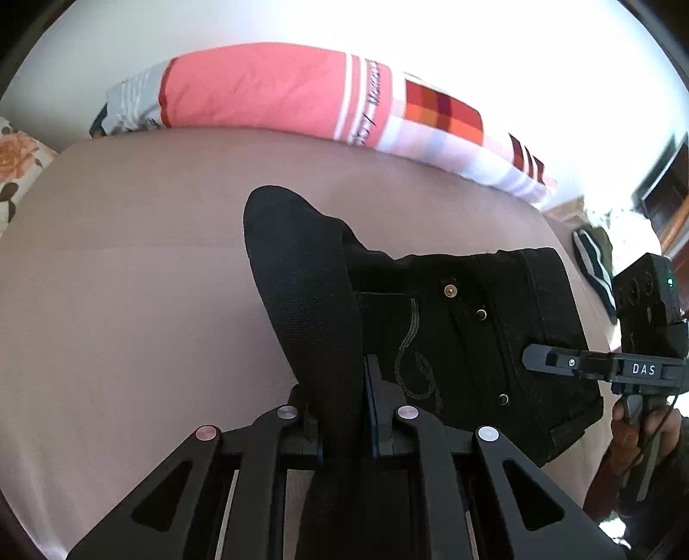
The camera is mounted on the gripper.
**Now find how far the pink striped pillow at column 267, row 91 is from the surface at column 284, row 126.
[1] 102 millimeters
[2] 47 millimeters
[3] 69 millimeters
[4] 150 millimeters**
3

**Roughly how far is the beige bed at column 129, row 302 from the black pants at column 465, row 345 in the actual scene?
[1] 181 millimeters
[2] 262 millimeters**
2

**How far do you reckon the surface at column 139, row 195 is from the surface at column 193, row 375?
[1] 118 millimeters
[2] 224 millimeters**
2

**Is the separation between the beige bed at column 129, row 302 and the camera under 100 millimeters?
[1] No
[2] Yes**
1

**distance camera the pink striped pillow at column 267, row 91
[1] 298 millimeters
[2] 157 millimeters**
1

**Tell me the distance from the viewpoint to the surface at column 225, row 446.
[1] 64 millimeters
[2] 42 millimeters
[3] 28 millimeters**
1

**Does the black pants at column 465, row 345 lie beyond 90 millimeters of the camera?
[1] Yes
[2] No**
1

